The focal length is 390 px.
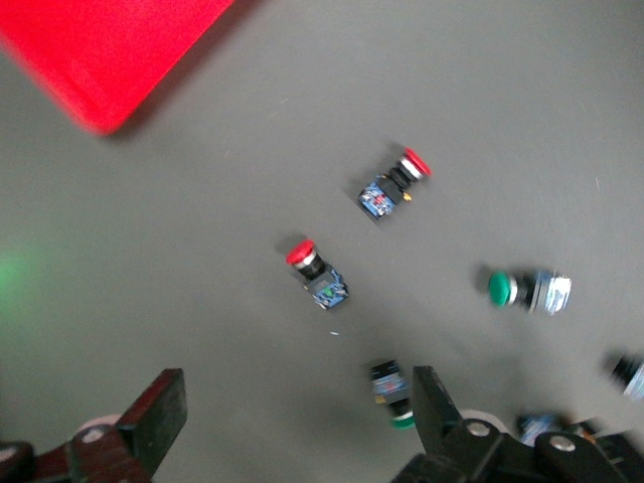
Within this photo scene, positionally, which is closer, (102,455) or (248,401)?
(102,455)

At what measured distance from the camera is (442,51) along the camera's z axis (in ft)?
1.290

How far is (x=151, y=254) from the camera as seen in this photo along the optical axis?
0.484m

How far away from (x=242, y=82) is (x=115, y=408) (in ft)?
1.583

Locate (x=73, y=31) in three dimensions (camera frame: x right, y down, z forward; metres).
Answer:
(-0.271, -0.231, 0.417)

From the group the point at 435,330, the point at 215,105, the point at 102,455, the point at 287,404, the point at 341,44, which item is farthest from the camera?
the point at 287,404

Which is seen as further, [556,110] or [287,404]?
[287,404]

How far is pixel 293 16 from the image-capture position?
395 mm

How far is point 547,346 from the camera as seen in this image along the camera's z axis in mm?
476

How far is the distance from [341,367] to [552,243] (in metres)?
0.295

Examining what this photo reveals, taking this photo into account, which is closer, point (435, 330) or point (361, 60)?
point (361, 60)

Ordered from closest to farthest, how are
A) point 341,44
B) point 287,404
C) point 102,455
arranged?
point 102,455 → point 341,44 → point 287,404

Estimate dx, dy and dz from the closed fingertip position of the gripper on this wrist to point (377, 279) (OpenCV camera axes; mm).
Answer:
(74, -22, 305)

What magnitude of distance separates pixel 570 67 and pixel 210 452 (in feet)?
2.157

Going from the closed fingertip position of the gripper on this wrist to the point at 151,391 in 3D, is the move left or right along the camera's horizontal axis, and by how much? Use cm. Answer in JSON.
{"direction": "left", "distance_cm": 4.8}

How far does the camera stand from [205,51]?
0.411 metres

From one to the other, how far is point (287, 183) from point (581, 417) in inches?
18.86

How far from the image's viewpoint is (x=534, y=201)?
1.405 feet

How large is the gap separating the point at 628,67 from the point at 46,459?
52.2cm

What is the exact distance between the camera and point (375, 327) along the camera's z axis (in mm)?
488

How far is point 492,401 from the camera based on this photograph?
19.87 inches

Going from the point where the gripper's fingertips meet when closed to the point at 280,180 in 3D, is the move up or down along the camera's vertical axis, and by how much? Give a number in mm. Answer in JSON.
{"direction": "up", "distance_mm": 137}

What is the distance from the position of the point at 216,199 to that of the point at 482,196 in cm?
30.3

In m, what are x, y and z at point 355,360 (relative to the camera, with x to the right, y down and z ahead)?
(0.040, 0.149, 0.504)

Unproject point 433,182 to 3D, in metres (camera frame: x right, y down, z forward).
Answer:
(0.120, -0.070, 0.432)

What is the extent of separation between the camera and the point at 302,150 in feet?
1.423

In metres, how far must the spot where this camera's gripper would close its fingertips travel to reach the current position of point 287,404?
0.400
